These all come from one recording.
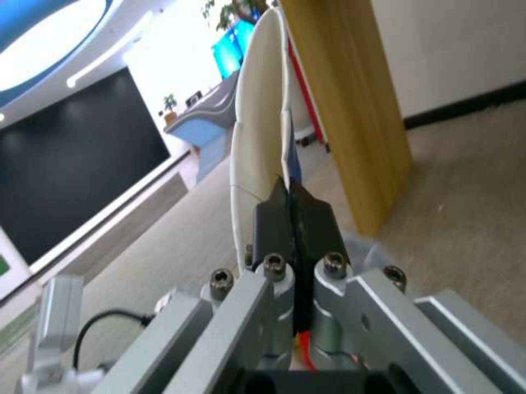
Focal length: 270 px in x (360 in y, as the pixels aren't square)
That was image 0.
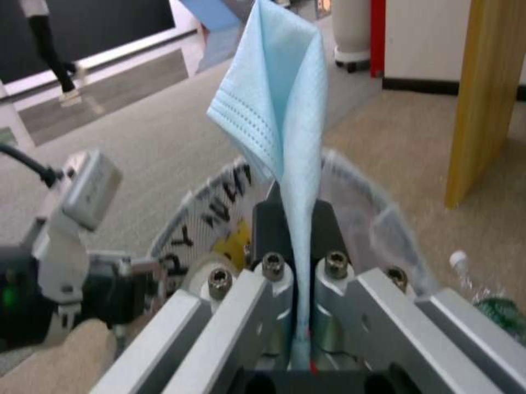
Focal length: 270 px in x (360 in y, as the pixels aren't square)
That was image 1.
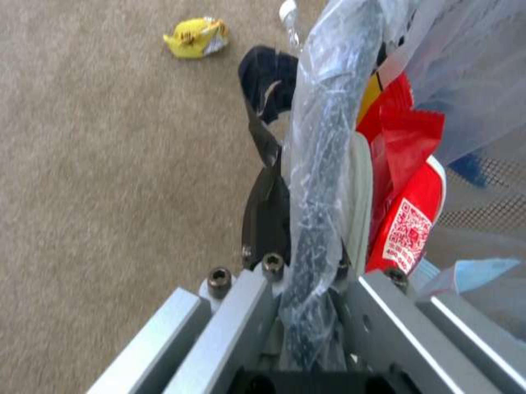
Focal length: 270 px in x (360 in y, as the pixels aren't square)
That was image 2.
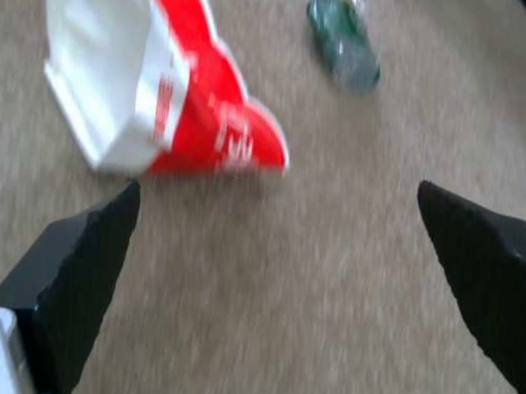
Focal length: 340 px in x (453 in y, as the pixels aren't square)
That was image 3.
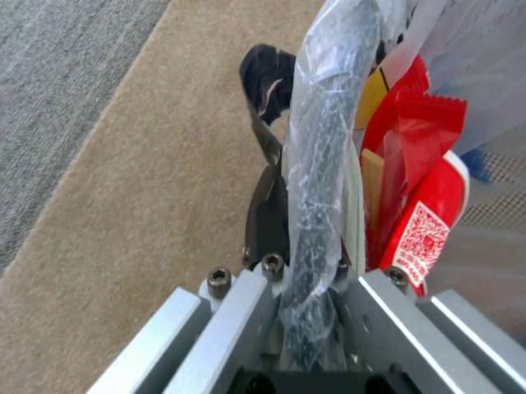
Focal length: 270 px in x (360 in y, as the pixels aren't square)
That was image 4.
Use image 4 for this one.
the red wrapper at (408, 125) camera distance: 5.5 inches
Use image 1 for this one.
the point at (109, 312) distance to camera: 6.4 inches
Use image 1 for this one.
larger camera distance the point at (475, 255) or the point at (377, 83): the point at (377, 83)
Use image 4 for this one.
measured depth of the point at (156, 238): 13.7 inches
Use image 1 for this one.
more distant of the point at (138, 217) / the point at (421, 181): the point at (138, 217)
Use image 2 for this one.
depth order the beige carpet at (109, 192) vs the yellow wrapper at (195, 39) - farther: the yellow wrapper
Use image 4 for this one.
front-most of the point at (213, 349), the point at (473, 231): the point at (213, 349)
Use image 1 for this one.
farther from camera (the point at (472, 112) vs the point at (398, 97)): the point at (398, 97)
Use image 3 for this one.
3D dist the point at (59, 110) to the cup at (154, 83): 2.8 inches
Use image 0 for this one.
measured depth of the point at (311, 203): 4.9 inches
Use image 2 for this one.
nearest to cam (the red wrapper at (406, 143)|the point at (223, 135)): the red wrapper at (406, 143)
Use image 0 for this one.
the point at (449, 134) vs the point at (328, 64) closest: the point at (328, 64)
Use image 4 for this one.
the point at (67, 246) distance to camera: 13.1 inches
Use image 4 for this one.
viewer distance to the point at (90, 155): 14.6 inches
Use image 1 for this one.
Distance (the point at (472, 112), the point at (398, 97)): 27.2 inches
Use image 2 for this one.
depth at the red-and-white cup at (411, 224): 6.3 inches
